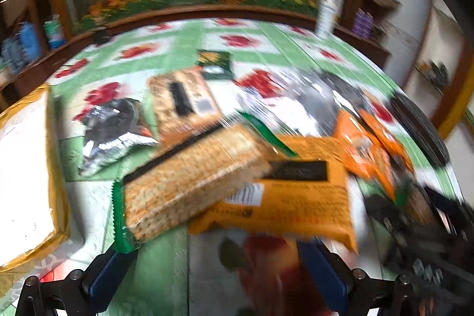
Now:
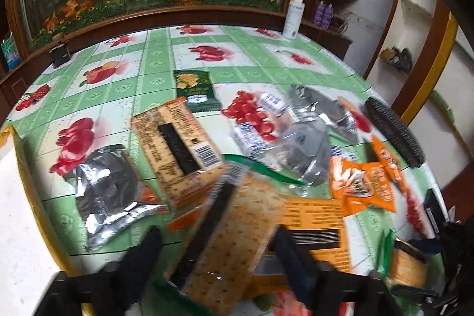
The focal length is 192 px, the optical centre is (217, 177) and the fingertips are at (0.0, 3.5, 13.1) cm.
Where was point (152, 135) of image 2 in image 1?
[162, 89]
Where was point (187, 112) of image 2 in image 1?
[199, 76]
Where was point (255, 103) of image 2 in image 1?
[269, 77]
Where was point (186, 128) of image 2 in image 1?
[194, 86]
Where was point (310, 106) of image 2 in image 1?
[321, 81]
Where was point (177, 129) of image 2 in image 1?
[185, 86]
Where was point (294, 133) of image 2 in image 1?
[294, 91]
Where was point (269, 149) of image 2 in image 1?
[270, 110]
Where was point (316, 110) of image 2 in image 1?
[327, 84]
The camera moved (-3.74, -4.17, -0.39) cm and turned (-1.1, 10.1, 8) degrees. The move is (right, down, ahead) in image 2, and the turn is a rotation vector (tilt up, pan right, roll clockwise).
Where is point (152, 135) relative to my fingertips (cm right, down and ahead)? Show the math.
Match in image 1: (162, 89)
Lens distortion: too large to triangulate
Depth ≈ 15.8 cm
Right of the camera ≈ -5.6 cm
Down from the camera ≈ -3.7 cm
From the fingertips = (right, down, depth) - fingertips = (-5.6, -3.7, 15.8) - (0.0, 3.5, 13.1) = (-5.6, -7.2, 2.7) cm
Between the fingers? no
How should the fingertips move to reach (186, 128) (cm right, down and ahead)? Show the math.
Match in image 1: (194, 86)
Lens distortion: too large to triangulate
Depth ≈ 16.4 cm
Right of the camera = (x - centre x) * depth / focal length = (186 - 217) * 16.4 / 192 = -2.6 cm
Down from the camera = (y - centre y) * depth / focal length = (128 - 177) * 16.4 / 192 = -4.2 cm
From the fingertips = (right, down, depth) - fingertips = (-2.6, -4.2, 16.4) - (0.0, 3.5, 13.1) = (-2.6, -7.7, 3.3) cm
Between the fingers? no
